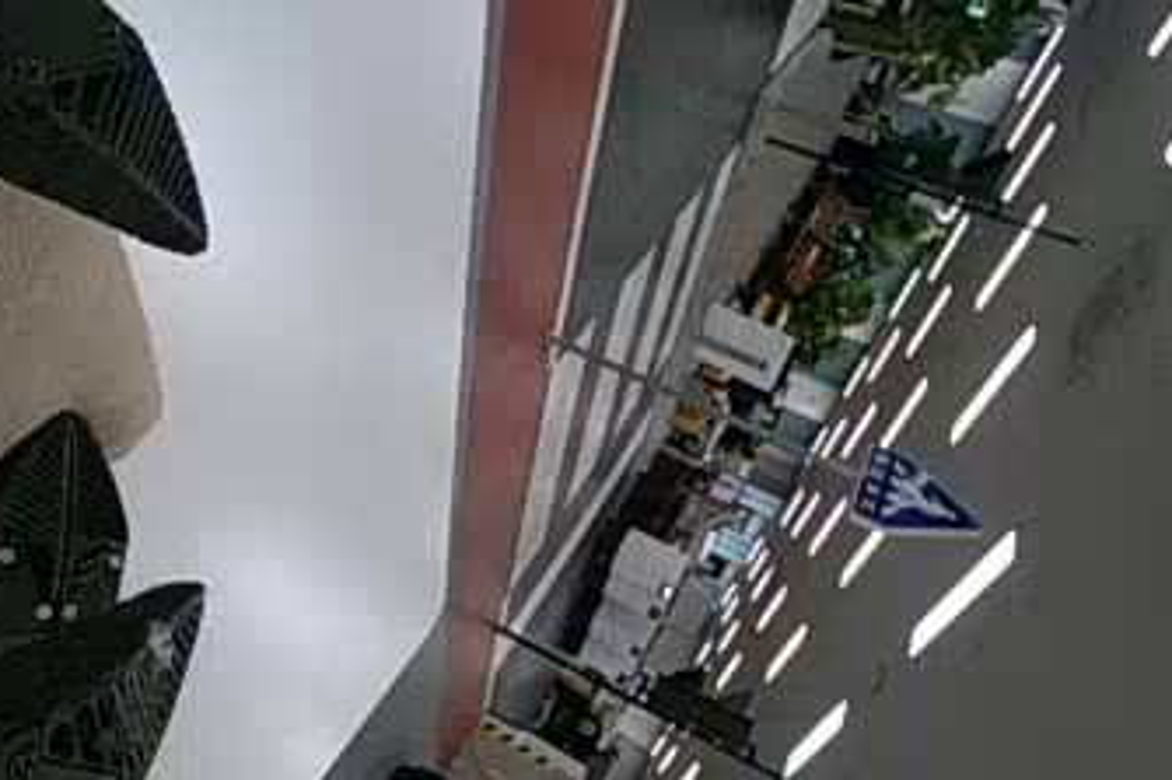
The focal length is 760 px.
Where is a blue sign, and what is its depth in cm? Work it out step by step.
Location: (914, 491)
Endpoints: (860, 478), (977, 526)
Size in the image = sqrt((977 - 860)^2 + (526 - 478)^2) = 126 px
Physical size: about 49.0 cm
Distance from the camera = focal length * physical size / size in the image = 760 * 49.0 / 126 = 295.6 cm
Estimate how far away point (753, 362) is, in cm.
749.3
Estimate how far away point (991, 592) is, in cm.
455.4
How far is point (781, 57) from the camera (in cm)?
591.5
